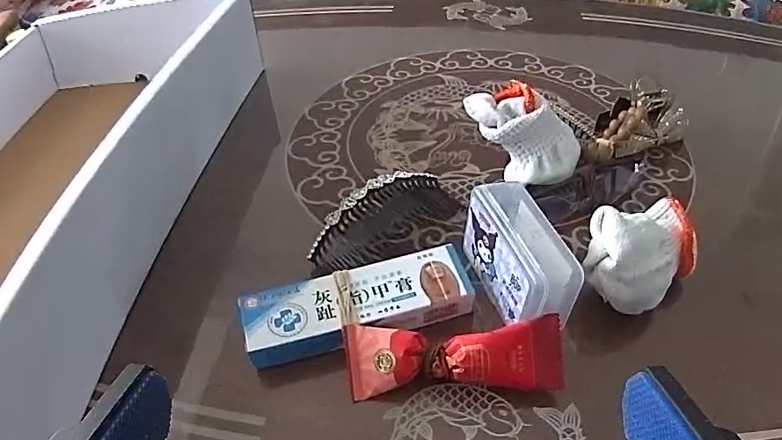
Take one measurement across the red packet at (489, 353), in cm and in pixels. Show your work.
True span ≈ 7.1 cm
Opposite edges: (437, 353), (562, 353)
Span in pixels = 562 − 437 = 125 px
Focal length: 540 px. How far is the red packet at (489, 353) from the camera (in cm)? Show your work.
Depth = focal length × true span ÷ span in pixels = 540 × 7.1 ÷ 125 = 30.7 cm
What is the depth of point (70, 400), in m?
0.28
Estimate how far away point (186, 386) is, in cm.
31.1
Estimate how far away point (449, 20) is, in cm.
65.9
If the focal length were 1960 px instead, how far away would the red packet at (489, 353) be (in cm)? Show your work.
Depth = focal length × true span ÷ span in pixels = 1960 × 7.1 ÷ 125 = 111.3 cm
